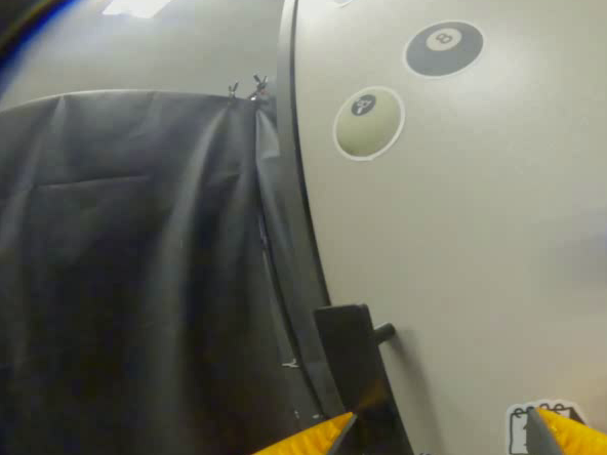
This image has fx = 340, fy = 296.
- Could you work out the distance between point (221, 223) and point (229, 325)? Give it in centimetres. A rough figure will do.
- 18cm
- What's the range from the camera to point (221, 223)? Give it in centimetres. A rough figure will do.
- 56cm
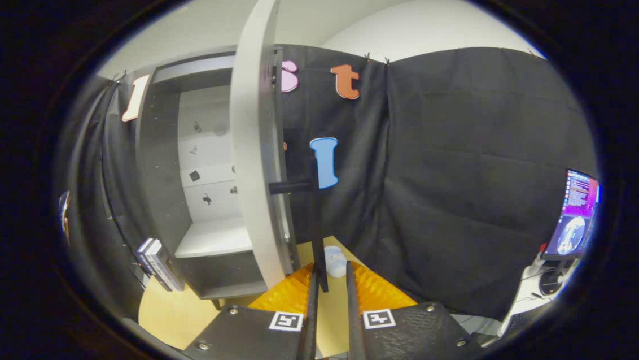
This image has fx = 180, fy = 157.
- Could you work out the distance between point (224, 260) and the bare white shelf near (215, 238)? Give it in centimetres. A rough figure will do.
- 23cm
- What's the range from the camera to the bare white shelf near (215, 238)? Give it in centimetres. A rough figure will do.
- 49cm
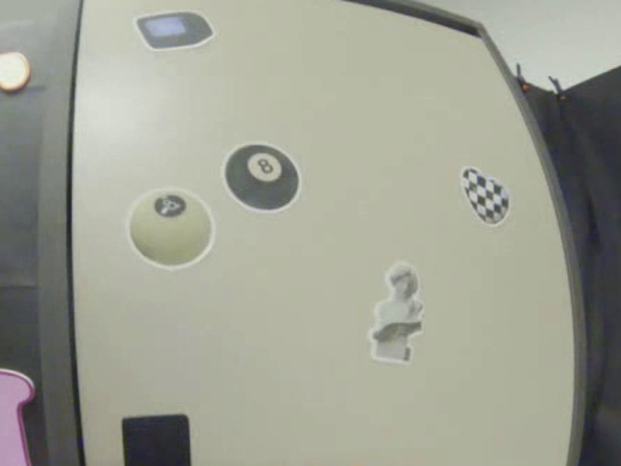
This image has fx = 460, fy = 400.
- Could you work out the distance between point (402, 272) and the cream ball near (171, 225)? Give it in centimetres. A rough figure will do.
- 13cm
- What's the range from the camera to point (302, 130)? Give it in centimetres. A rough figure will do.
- 26cm
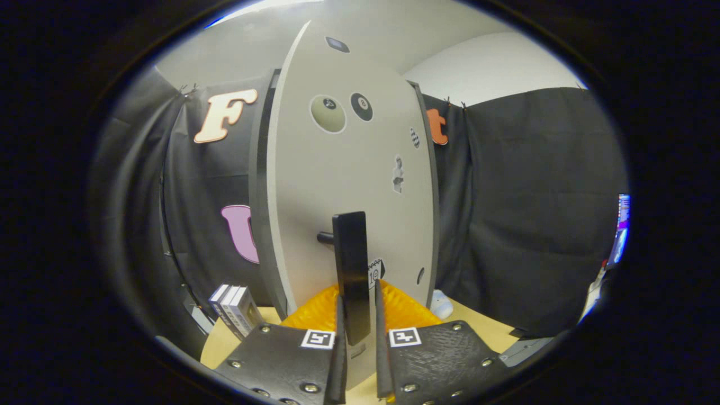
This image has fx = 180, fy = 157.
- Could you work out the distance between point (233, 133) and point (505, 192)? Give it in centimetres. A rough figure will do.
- 110cm
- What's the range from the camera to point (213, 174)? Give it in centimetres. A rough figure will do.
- 39cm
